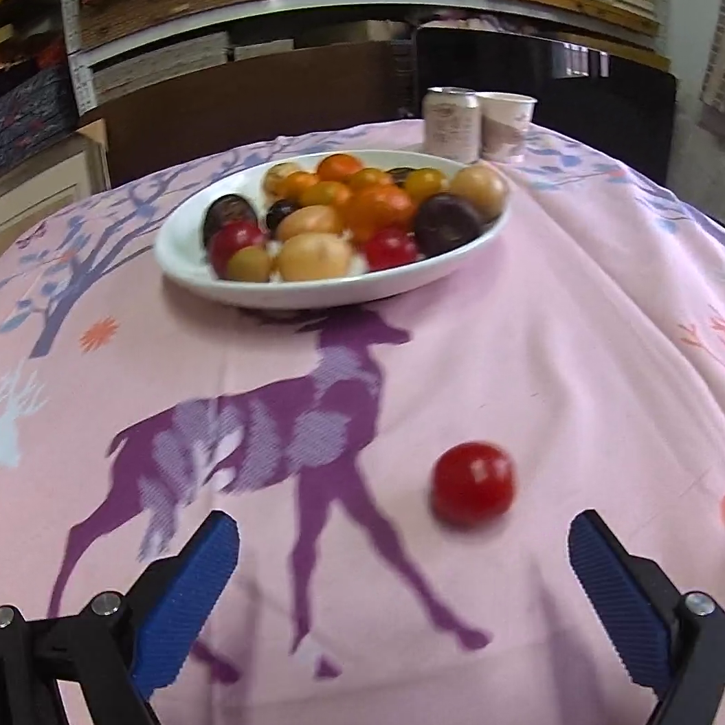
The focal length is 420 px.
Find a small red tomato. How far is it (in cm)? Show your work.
Position in the image: (475, 473)
Edge pixels: (431, 484), (515, 484)
Size in pixels = 515 − 431 = 84 px
True size ≈ 2.9 cm
Depth = focal length × true size ÷ size in pixels = 420 × 2.9 ÷ 84 = 14.5 cm
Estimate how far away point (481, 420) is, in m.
0.184
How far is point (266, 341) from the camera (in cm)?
21.9
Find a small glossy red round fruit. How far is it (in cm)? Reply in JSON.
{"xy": [238, 234], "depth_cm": 21.9}
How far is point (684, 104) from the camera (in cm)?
100.6
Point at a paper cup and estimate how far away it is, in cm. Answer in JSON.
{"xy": [506, 113], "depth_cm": 38.8}
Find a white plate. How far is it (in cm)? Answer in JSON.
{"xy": [414, 275], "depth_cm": 20.9}
